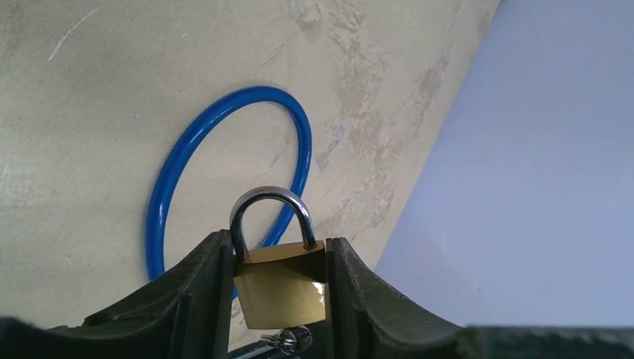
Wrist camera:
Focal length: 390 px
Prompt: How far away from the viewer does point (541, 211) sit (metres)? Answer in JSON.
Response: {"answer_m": 0.669}

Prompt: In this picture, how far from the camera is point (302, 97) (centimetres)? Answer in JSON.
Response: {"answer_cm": 35.6}

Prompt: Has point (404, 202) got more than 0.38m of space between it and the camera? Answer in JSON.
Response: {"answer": true}

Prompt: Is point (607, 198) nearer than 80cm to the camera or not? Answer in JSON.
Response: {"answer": true}

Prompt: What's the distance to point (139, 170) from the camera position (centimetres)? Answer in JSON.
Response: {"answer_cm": 25.0}

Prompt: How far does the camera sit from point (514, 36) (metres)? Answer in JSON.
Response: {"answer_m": 0.733}

